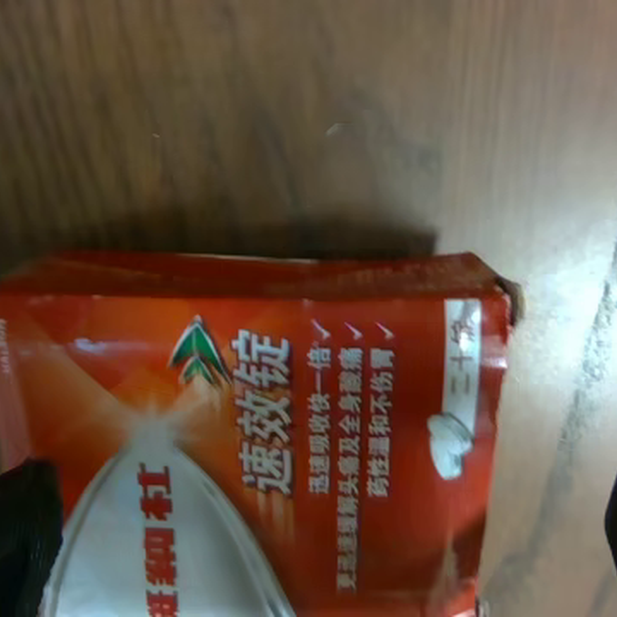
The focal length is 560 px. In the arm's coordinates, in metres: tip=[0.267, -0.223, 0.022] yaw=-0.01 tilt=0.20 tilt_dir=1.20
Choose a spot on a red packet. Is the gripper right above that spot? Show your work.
Red packet: at (252, 396)
Spot straight below the gripper: (331, 506)
Offset right in the image ≈ -0.012 m
Offset up in the image ≈ 0.021 m
Image right, in the arm's axes = (cos(yaw), sin(yaw)) = (cos(-0.01), sin(-0.01)) = (1.000, -0.010)
Image up, in the arm's axes = (-sin(yaw), cos(yaw)) = (0.010, 1.000)
Move = offset right × image right + offset up × image up = -0.012 × (1.000, -0.010) + 0.021 × (0.010, 1.000) = (-0.012, 0.021) m
Target = tip + move = (0.267, -0.223) + (-0.012, 0.021) = (0.255, -0.202) m
Distance to move = √((-0.012)² + 0.021²) = 0.024 m
Lined up (within 0.02 m)? 0.024 ≥ 0.02, so no
